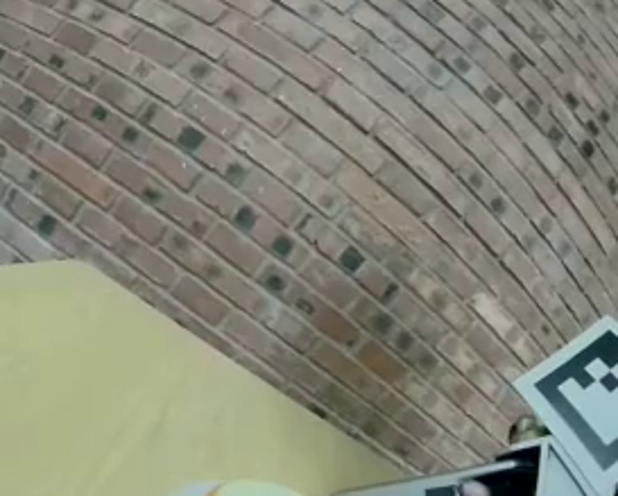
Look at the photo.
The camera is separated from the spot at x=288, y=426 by fifteen inches.
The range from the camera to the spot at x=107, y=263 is twenty-six inches.
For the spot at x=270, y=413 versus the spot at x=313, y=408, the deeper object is the spot at x=313, y=408.
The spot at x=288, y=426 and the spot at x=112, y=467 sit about eleven inches from each other.
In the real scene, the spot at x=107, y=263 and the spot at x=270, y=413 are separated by nineteen inches, point to point.
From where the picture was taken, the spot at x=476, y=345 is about twenty-eight inches away.
